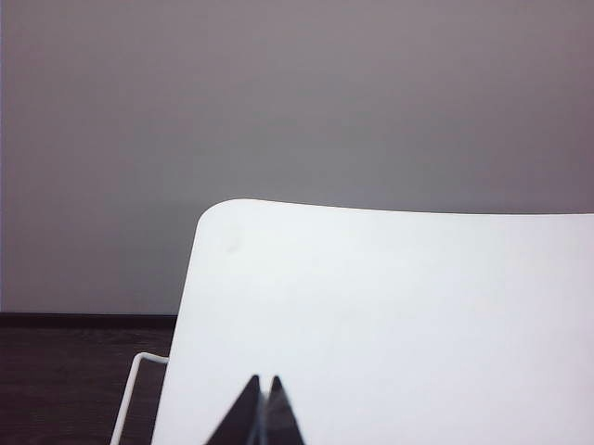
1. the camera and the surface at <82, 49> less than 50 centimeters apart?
nope
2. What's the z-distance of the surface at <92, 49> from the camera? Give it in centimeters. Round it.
roughly 70 centimeters
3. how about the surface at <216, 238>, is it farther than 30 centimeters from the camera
yep
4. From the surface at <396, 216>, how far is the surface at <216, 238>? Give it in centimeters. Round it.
roughly 20 centimeters
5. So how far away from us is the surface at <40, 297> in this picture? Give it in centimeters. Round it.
roughly 106 centimeters
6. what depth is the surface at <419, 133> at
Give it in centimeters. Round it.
roughly 82 centimeters
